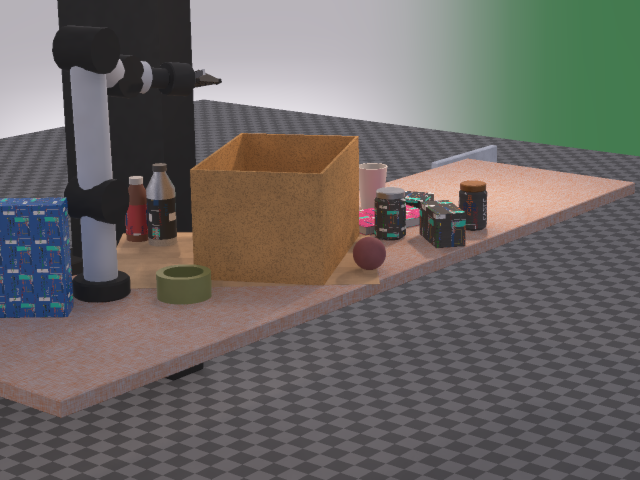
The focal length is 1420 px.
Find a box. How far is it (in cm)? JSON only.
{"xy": [442, 223], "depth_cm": 297.5}
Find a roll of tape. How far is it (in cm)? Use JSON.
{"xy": [183, 284], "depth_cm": 262.2}
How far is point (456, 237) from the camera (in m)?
2.990
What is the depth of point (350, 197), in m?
2.972
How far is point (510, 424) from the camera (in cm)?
390.6
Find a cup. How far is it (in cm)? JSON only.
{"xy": [371, 182], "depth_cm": 327.4}
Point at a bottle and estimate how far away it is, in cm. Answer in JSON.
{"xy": [161, 208], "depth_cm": 300.5}
